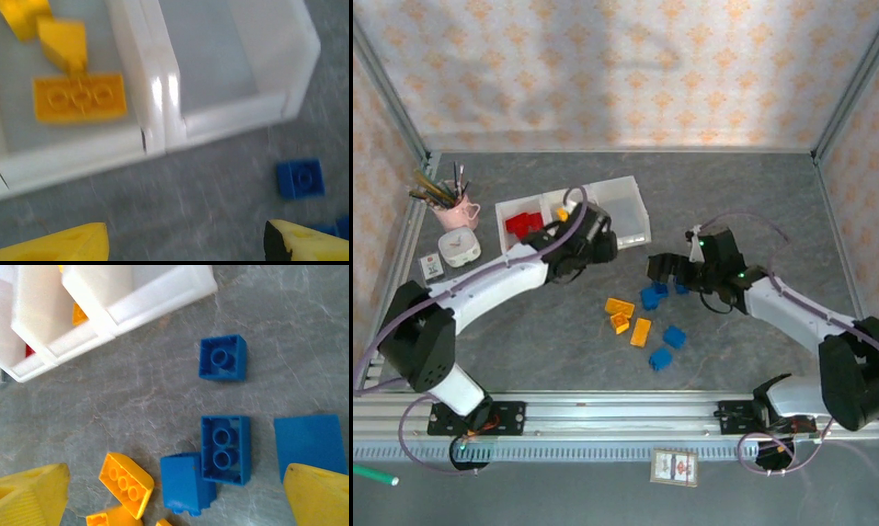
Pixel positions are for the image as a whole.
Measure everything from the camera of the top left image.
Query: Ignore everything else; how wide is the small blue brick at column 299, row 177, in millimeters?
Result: 38 millimeters.
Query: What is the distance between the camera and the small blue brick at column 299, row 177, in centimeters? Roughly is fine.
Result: 23 centimeters.
